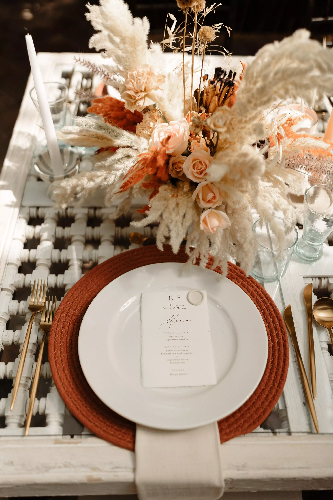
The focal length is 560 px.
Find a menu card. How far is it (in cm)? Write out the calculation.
Position in the image: (175, 340)
Edges: (170, 292), (181, 386)
Span in the image = √((181 - 170)² + (386 - 292)²) = 95 px
Physical span ≈ 13.7 cm
Depth = focal length · physical span / span in the image = 560 · 13.7 / 95 = 80.8 cm
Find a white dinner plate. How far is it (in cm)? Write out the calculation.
Position in the image: (125, 348)
Edges: (78, 343), (267, 354)
Span in the image = √((267 - 78)² + (354 - 343)²) = 189 px
Physical span ≈ 26.8 cm
Depth = focal length · physical span / span in the image = 560 · 26.8 / 189 = 79.4 cm
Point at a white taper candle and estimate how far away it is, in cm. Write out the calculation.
Position in the image: (44, 110)
Edges: (27, 34), (59, 174)
Span in the image = √((59 - 27)² + (174 - 34)²) = 144 px
Physical span ≈ 24.8 cm
Depth = focal length · physical span / span in the image = 560 · 24.8 / 144 = 96.4 cm
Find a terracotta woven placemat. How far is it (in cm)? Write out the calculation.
Position in the image: (108, 417)
Edges: (48, 343), (288, 361)
Span in the image = √((288 - 48)² + (361 - 343)²) = 241 px
Physical span ≈ 34.3 cm
Depth = focal length · physical span / span in the image = 560 · 34.3 / 241 = 79.7 cm
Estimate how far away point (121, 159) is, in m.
0.863
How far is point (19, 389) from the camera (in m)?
0.798
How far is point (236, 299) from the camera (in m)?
0.850
